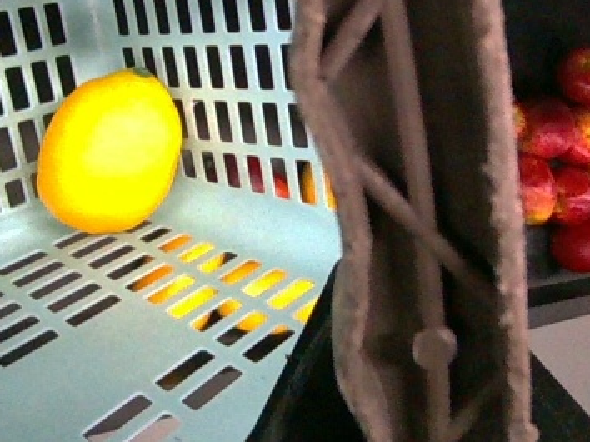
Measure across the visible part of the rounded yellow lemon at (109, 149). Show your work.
Actual size ~ 6.0 cm
Edges: (45, 133), (177, 166)
Size in pixels = sqrt((177 - 45)**2 + (166 - 133)**2) = 136 px
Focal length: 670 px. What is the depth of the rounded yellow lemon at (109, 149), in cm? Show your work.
Depth = focal length * actual size / size in pixels = 670 * 6.0 / 136 = 29.6 cm
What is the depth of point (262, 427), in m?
0.071
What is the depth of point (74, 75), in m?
0.321
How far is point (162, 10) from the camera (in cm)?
30.0
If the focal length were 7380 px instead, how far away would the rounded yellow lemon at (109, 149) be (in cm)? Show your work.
Depth = focal length * actual size / size in pixels = 7380 * 6.0 / 136 = 325.6 cm
